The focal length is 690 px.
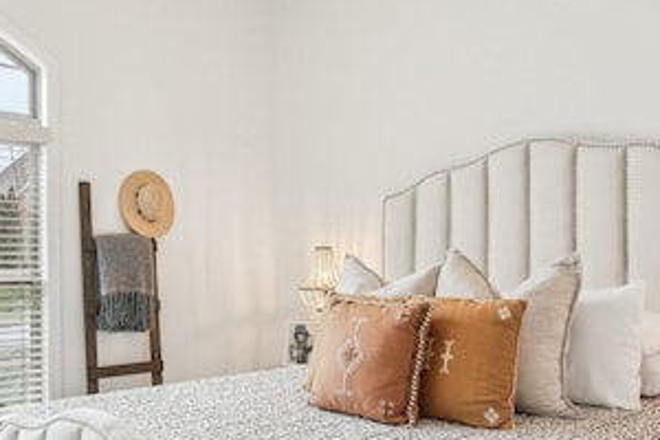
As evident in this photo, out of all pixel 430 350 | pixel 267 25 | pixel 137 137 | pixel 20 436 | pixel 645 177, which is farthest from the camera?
pixel 267 25

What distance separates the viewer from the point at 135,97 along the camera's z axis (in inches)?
149

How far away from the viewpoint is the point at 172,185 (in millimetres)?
3947

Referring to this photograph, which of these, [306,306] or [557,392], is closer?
[557,392]

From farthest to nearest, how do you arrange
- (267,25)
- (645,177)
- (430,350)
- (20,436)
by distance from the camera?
(267,25), (645,177), (430,350), (20,436)

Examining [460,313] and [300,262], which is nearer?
[460,313]

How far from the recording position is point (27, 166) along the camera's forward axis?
11.0ft

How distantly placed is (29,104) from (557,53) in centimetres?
256

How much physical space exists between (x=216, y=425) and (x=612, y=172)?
1920 mm

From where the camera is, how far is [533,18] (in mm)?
3338

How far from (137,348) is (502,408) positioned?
2.29 m

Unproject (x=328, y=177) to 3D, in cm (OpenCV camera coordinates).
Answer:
(-3, -25, 420)

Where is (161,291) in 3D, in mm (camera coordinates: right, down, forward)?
(-979, 414, 3852)

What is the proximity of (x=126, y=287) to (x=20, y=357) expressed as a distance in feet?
2.10

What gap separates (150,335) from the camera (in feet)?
12.1

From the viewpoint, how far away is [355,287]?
2.81 m

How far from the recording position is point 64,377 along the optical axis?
336 centimetres

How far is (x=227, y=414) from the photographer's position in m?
2.07

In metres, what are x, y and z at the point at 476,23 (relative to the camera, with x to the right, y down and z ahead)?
(0.69, -0.96, 3.54)

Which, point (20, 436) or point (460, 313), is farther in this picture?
point (460, 313)

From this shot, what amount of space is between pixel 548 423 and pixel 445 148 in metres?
1.80

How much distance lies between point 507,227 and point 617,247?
454mm

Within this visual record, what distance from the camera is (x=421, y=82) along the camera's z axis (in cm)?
376
